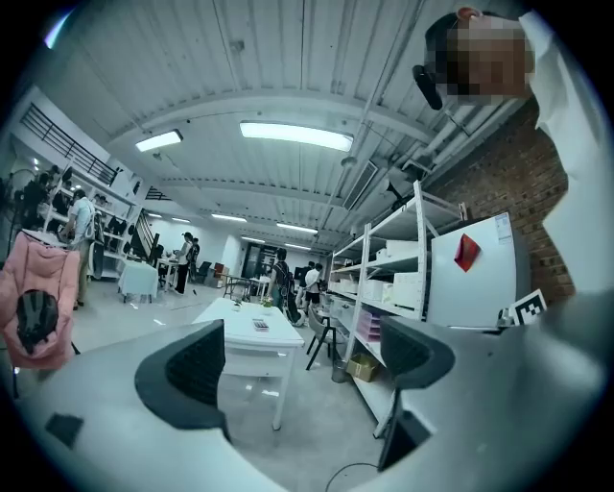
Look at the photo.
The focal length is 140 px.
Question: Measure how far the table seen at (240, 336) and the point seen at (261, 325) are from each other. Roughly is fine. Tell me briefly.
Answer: About 0.2 meters.

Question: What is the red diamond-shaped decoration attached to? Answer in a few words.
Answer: The front of the white fridge-like cabinet

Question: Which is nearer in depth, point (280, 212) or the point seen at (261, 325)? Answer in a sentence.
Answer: The point seen at (261, 325) sits closer.

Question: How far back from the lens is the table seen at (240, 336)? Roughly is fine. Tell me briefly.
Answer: Looks like 0.6 meters.

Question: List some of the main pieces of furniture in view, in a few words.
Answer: White tables, a chair, shelving units

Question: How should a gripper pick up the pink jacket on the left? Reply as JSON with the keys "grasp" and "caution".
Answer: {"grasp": "pinch a fold of the fabric near the top", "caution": "lift slowly so it does not snag on whatever is holding it up"}

